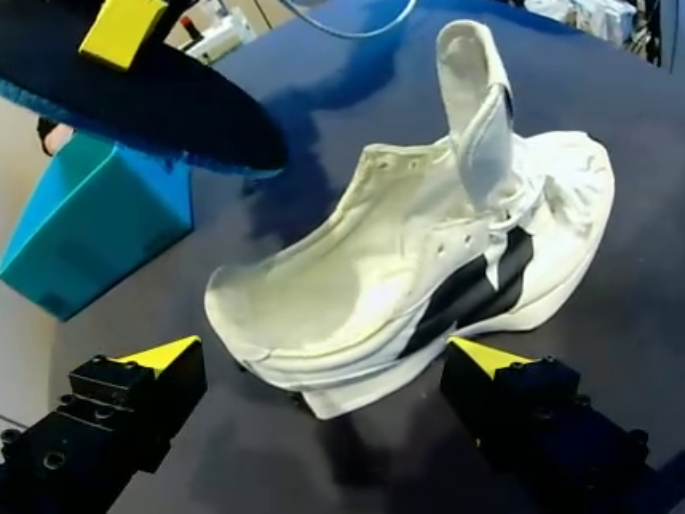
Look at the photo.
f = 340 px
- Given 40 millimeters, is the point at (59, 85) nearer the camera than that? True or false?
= false
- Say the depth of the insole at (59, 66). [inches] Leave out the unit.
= 2.4
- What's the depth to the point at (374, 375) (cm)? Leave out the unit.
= 19.7
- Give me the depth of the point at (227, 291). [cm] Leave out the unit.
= 15.8
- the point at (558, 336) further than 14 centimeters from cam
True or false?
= true
